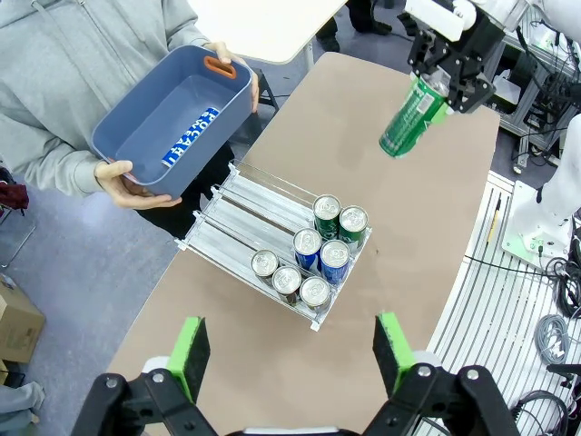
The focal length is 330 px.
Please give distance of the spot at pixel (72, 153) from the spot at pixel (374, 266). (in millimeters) roughly 666 millimeters
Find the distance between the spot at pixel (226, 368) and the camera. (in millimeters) The depth is 632 millimeters.
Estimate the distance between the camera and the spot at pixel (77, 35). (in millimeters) 424 millimeters, roughly.
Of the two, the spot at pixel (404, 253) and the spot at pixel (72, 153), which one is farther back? Probably the spot at pixel (404, 253).
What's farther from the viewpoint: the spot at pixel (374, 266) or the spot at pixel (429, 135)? My answer is the spot at pixel (429, 135).
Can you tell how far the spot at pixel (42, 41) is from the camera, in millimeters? It's 381 millimeters away.
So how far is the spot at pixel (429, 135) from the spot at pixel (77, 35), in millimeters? My estimate is 847 millimeters.
